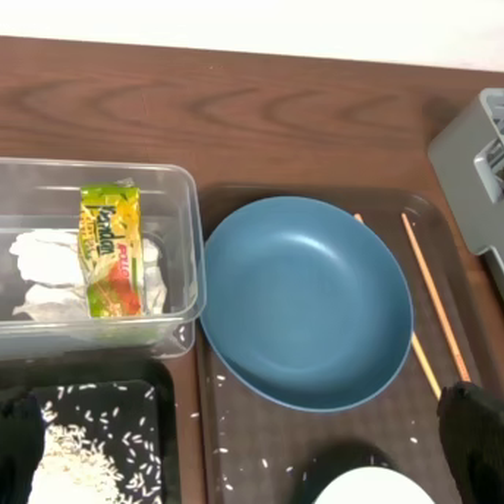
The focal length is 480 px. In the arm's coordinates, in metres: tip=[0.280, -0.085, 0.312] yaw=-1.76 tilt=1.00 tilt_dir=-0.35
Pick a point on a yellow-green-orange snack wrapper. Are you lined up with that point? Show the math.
Yellow-green-orange snack wrapper: pixel (109, 223)
Where the gripper would land, going straight down: (133, 485)
Error right in the image ≈ -0.044 m
Error up in the image ≈ 0.183 m
Image right, in the arm's axes = (cos(yaw), sin(yaw)) = (cos(-1.76), sin(-1.76)) = (-0.188, -0.982)
Image up, in the arm's axes = (-sin(yaw), cos(yaw)) = (0.982, -0.188)
Move = error right · image right + error up · image up = -0.044 · (-0.188, -0.982) + 0.183 · (0.982, -0.188) = (0.188, 0.009) m
Goal = tip + move = (0.280, -0.085) + (0.188, 0.009) = (0.468, -0.076) m
Length of the move = √(0.188² + 0.009²) = 0.188 m
Lined up (within 0.02 m)? 0.188 ≥ 0.02, so no
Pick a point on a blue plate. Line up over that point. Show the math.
Blue plate: pixel (308, 315)
Where the gripper would land, going straight down: (133, 485)
Error right in the image ≈ 0.149 m
Error up in the image ≈ 0.150 m
Image right, in the arm's axes = (cos(yaw), sin(yaw)) = (cos(-1.76), sin(-1.76)) = (-0.188, -0.982)
Image up, in the arm's axes = (-sin(yaw), cos(yaw)) = (0.982, -0.188)
Move = error right · image right + error up · image up = 0.149 · (-0.188, -0.982) + 0.150 · (0.982, -0.188) = (0.119, -0.175) m
Goal = tip + move = (0.280, -0.085) + (0.119, -0.175) = (0.399, -0.260) m
Length of the move = √(0.119² + (-0.175)²) = 0.212 m
Lined up already (within 0.02 m)? 0.212 ≥ 0.02, so no
